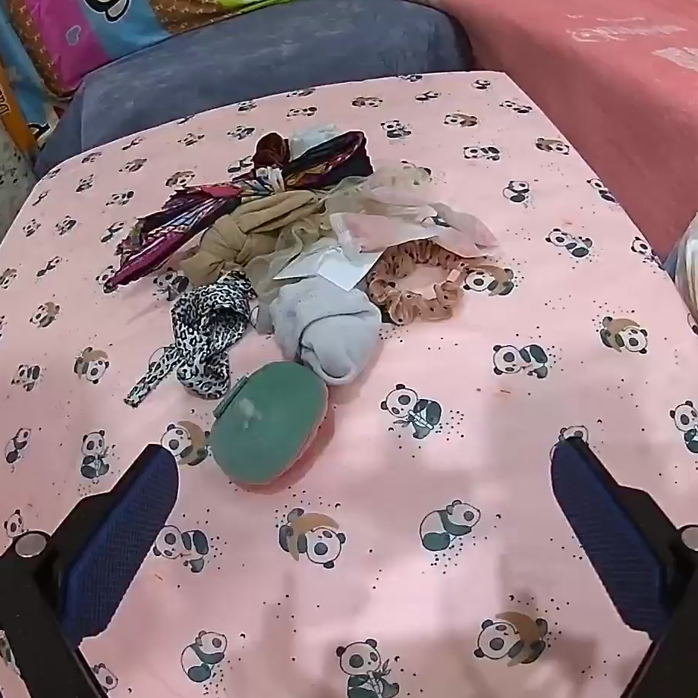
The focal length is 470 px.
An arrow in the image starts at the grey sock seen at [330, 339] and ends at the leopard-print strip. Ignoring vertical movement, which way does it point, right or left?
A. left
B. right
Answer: A.
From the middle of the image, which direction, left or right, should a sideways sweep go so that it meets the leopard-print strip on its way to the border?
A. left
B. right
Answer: A.
